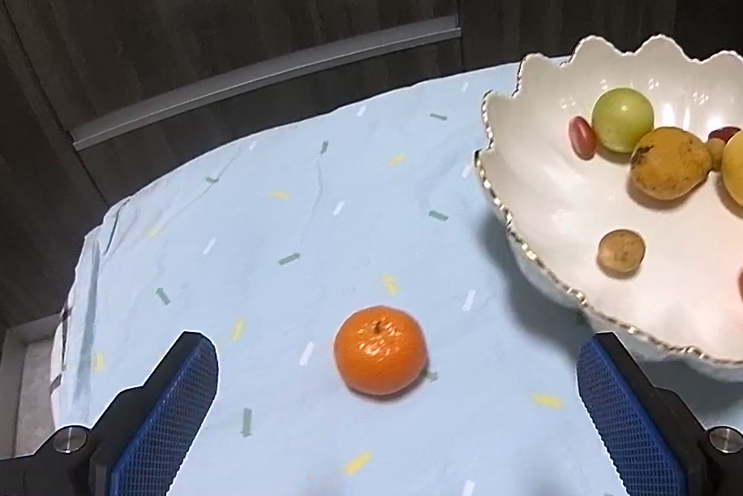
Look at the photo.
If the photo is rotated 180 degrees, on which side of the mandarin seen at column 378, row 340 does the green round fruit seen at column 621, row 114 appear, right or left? Left.
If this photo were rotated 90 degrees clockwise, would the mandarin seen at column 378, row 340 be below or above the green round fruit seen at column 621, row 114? Above.
